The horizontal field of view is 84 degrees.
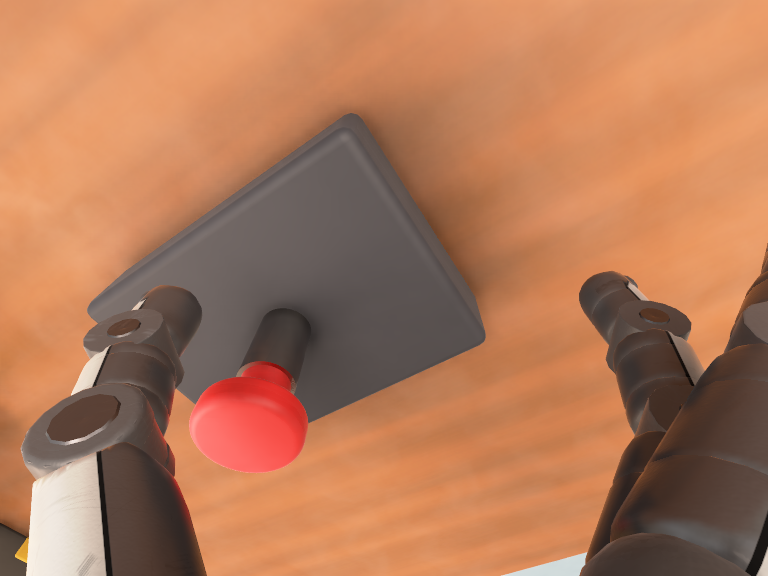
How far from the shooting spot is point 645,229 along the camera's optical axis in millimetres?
235

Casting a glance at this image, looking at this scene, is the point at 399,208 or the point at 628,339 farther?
the point at 399,208

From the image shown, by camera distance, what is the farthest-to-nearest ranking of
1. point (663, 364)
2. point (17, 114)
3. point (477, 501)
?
point (477, 501) → point (17, 114) → point (663, 364)

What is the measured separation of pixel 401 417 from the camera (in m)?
0.32

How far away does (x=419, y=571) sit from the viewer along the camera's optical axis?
0.43 meters

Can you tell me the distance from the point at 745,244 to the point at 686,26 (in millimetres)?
125

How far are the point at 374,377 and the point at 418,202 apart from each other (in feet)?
0.32

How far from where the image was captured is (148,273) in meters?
0.21

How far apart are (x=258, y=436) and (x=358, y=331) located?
0.08 metres

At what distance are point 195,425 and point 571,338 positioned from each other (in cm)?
22.4

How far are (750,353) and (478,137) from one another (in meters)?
0.17

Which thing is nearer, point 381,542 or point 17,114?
point 17,114

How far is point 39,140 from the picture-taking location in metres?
0.22

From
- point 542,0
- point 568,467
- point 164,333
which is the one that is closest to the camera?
point 164,333

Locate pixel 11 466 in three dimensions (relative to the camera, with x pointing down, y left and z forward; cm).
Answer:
(15.0, 31.3, 35.9)

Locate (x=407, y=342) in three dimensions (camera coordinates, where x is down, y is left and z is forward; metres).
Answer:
(0.028, -0.012, 0.223)

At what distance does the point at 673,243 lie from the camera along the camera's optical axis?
239 millimetres

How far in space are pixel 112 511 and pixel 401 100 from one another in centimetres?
19.2

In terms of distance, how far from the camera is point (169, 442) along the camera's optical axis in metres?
0.34

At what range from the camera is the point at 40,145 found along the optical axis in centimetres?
22.0

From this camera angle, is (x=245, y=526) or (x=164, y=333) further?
(x=245, y=526)

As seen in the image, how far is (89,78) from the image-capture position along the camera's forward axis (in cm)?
20.3

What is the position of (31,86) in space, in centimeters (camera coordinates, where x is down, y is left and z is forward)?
(-9.7, 16.9, 20.5)
